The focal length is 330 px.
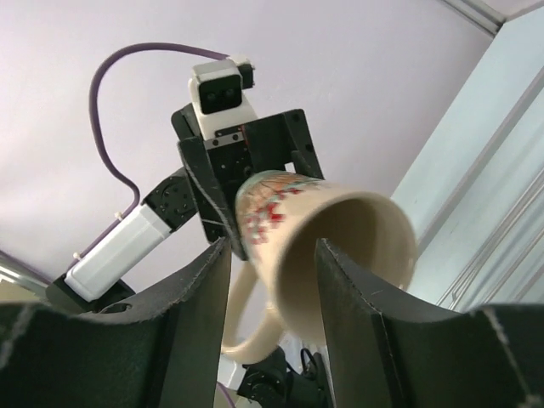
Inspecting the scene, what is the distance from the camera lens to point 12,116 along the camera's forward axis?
29.16 inches

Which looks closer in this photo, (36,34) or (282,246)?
(282,246)

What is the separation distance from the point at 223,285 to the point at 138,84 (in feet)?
2.386

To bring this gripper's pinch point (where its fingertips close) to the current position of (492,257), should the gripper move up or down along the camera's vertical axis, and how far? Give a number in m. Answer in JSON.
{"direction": "down", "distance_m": 0.042}

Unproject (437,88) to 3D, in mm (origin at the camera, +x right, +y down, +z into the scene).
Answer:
(360, -262, 735)

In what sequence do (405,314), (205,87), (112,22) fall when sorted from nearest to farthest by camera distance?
(405,314), (205,87), (112,22)

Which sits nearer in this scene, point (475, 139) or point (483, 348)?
point (483, 348)

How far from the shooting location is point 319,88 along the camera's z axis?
732 mm

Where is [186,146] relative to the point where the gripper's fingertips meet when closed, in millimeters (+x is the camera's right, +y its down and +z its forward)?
(-81, -72, 156)

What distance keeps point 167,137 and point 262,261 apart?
65.2 centimetres

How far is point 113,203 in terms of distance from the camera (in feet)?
2.617

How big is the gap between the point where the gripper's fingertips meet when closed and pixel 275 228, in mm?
26

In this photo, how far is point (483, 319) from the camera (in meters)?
0.035

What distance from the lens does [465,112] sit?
1.987 feet

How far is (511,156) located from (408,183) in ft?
0.804

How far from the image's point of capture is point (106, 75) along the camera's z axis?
720mm

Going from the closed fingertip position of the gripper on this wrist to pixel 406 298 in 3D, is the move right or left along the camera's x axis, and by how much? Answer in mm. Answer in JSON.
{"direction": "right", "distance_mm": 33}

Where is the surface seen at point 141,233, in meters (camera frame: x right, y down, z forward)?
(-0.179, 0.036, 0.441)

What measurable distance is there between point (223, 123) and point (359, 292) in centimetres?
27.6

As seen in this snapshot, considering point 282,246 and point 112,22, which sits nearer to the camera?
point 282,246

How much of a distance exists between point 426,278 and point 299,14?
575mm

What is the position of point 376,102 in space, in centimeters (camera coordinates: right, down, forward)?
(22.4, -23.3, 74.2)

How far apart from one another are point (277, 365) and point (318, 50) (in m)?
0.622

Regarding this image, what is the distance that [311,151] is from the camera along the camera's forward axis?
0.319m

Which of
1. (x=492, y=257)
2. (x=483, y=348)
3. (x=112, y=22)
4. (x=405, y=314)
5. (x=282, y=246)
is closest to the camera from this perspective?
(x=483, y=348)

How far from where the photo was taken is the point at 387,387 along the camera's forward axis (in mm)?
63

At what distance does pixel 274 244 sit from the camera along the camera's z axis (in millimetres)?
170
